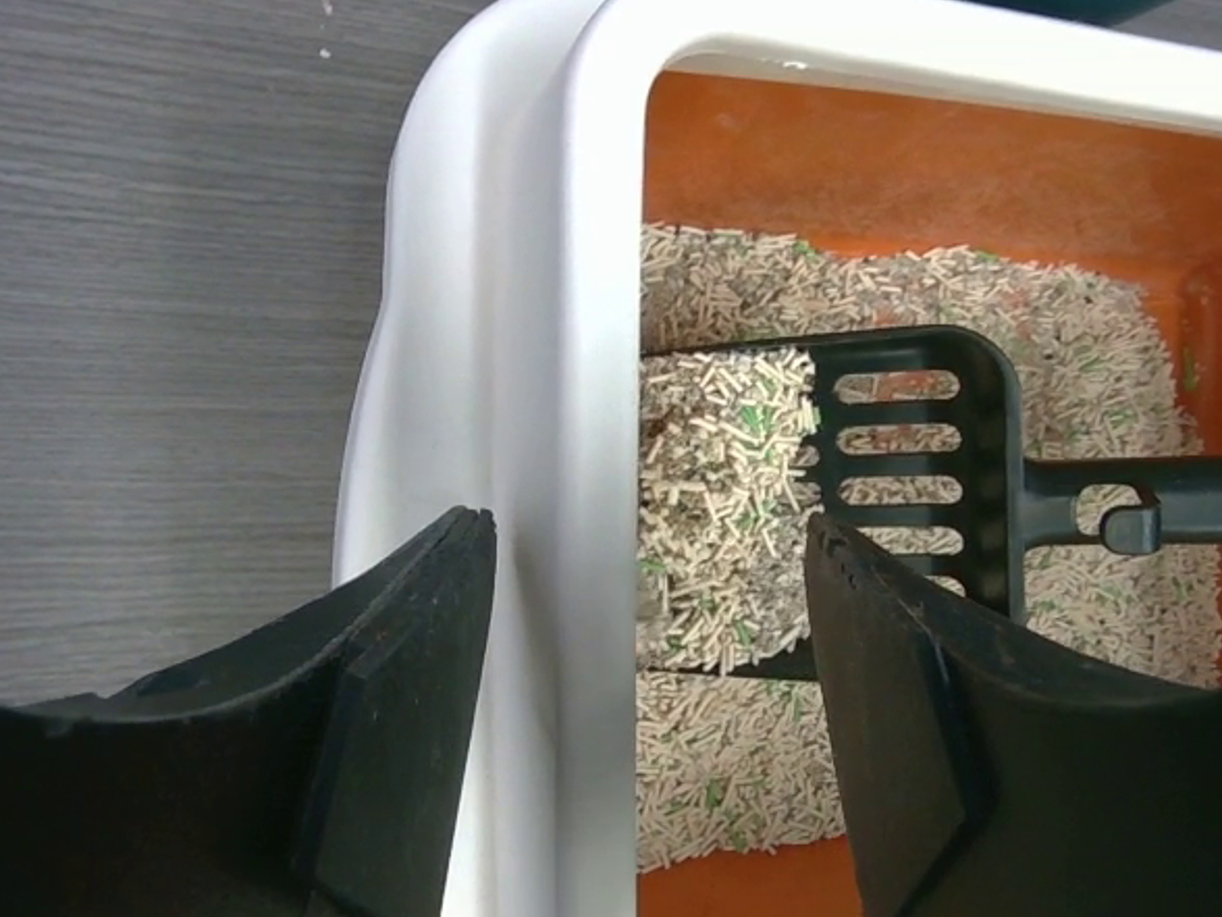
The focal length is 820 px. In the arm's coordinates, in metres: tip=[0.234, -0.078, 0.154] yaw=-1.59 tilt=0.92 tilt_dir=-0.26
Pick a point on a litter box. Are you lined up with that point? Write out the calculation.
Litter box: pixel (593, 238)
Going straight down, the gripper lands at: (533, 483)
Gap right in the image ≈ -0.017 m (as if seen from straight overhead; perspective puts the point's pixel right of the landing spot)
Gap up in the image ≈ 0.045 m
Image right, in the arm's axes = (cos(yaw), sin(yaw)) = (cos(-1.59), sin(-1.59)) = (-0.019, -1.000)
Image up, in the arm's axes = (-sin(yaw), cos(yaw)) = (1.000, -0.019)
Move = gap right × image right + gap up × image up = -0.017 × (-0.019, -1.000) + 0.045 × (1.000, -0.019) = (0.045, 0.016) m
Target = tip + move = (0.234, -0.078) + (0.045, 0.016) = (0.279, -0.062) m
Length of the move = √(0.045² + 0.016²) = 0.048 m
Lined up (within 0.02 m)? 0.048 ≥ 0.02, so no
